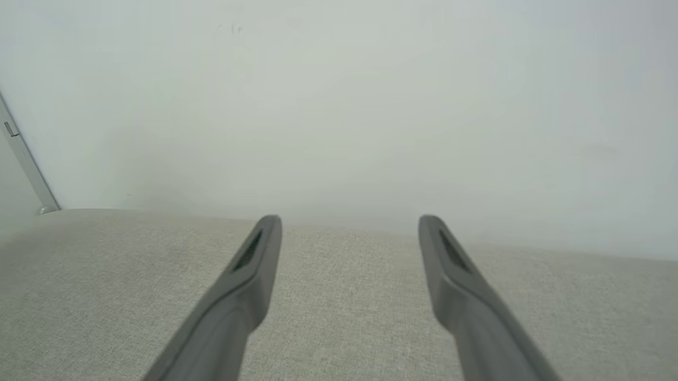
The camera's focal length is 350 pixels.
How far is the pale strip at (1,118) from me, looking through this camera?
799 millimetres

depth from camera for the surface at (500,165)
517 millimetres

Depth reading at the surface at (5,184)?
811 millimetres

